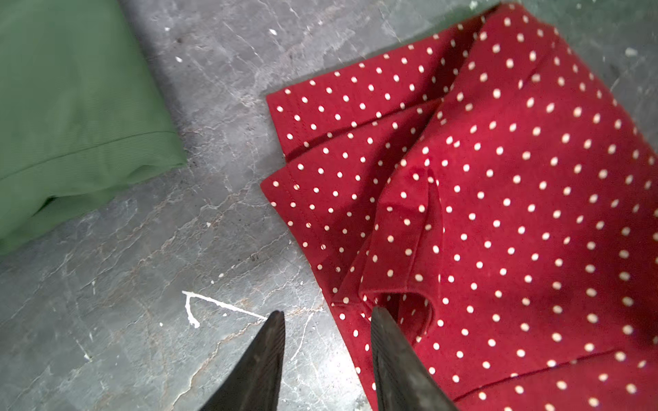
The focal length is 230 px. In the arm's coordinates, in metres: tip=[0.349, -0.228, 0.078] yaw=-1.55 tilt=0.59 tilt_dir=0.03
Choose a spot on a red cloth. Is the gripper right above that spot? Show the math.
Red cloth: pixel (462, 196)
Going straight down, the gripper lands at: (329, 290)
Error right in the picture ~ 0.083 m
Error up in the picture ~ 0.056 m
Picture right, in the arm's axes = (cos(yaw), sin(yaw)) = (cos(-1.55), sin(-1.55)) = (0.021, -1.000)
Picture up, in the arm's axes = (-sin(yaw), cos(yaw)) = (1.000, 0.021)
Move = error right * picture right + error up * picture up = 0.083 * (0.021, -1.000) + 0.056 * (1.000, 0.021) = (0.058, -0.082) m
New position = tip + move = (0.349, -0.228) + (0.058, -0.082) = (0.407, -0.310) m
Length of the move = sqrt(0.058**2 + (-0.082)**2) = 0.100 m
Lined up (within 0.02 m)? 0.100 >= 0.02, so no
